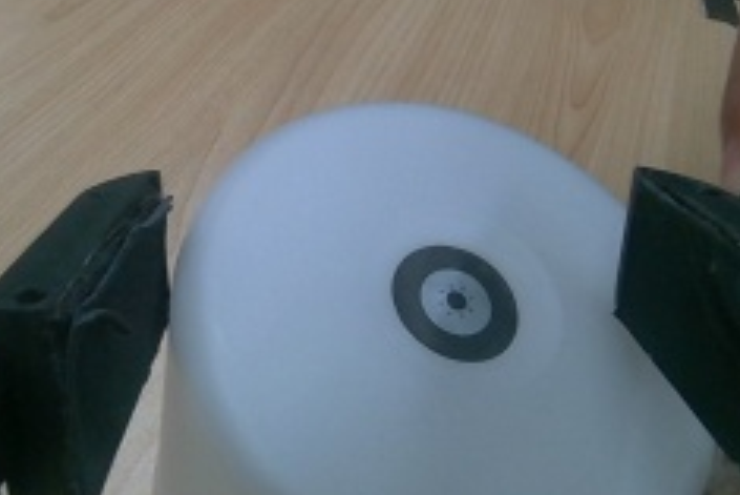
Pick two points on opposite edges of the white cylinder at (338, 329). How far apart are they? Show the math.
Physical size ≈ 6.0 cm
Edges: (171, 329), (621, 329)
Size in pixels = 621 - 171 = 450 px
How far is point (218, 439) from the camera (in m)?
0.078
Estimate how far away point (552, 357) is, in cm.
8.8
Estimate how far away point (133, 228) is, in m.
0.084
